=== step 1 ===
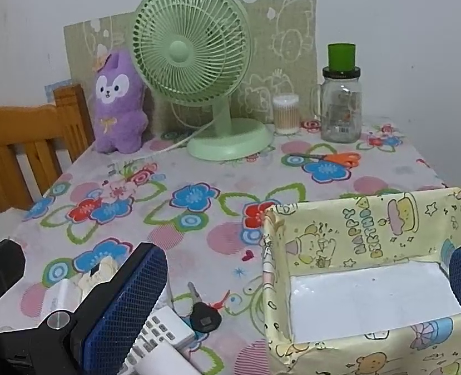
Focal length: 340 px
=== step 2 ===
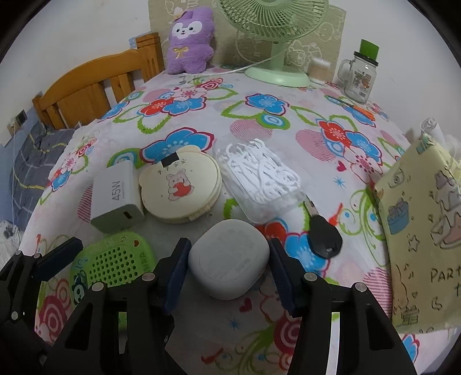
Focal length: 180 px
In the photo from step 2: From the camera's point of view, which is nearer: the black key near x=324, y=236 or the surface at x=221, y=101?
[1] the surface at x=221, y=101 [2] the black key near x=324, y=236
[2]

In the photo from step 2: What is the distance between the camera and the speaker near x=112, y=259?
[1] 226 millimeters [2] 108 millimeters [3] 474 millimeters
[2]

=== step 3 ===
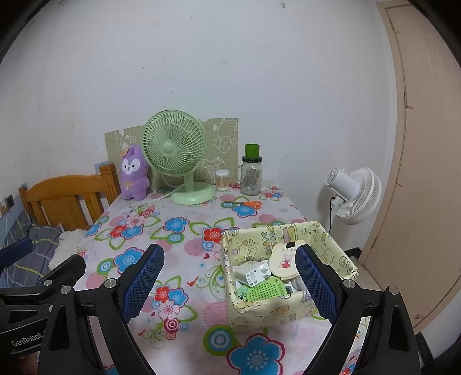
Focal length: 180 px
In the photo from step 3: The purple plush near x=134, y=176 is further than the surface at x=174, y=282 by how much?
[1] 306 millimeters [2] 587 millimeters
[1]

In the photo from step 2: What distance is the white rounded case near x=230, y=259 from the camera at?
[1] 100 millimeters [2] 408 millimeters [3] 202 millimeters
[1]

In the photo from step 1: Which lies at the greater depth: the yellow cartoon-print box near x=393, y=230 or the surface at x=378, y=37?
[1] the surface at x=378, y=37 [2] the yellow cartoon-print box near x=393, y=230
[1]

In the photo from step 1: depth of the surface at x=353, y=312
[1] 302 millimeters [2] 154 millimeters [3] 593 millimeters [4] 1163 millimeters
[1]

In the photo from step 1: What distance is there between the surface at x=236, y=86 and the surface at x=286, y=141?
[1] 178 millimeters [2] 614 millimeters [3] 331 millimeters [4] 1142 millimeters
[1]

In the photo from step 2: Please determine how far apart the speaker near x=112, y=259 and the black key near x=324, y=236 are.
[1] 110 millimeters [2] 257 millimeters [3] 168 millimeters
[3]

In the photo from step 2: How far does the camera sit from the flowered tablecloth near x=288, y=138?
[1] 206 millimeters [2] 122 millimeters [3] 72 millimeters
[1]

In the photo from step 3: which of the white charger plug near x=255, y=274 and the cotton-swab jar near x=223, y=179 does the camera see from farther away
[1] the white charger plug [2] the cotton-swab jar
[2]

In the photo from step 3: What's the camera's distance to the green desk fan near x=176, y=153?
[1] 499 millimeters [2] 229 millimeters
[1]

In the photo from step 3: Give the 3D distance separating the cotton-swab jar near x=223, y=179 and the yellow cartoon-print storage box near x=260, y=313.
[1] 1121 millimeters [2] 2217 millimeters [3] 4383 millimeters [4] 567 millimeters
[4]

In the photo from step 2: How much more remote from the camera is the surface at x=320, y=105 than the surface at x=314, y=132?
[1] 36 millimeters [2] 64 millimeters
[2]

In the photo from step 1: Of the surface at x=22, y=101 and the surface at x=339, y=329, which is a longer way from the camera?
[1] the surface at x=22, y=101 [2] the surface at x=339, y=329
[1]

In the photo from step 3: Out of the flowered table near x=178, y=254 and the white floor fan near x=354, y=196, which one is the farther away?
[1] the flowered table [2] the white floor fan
[2]

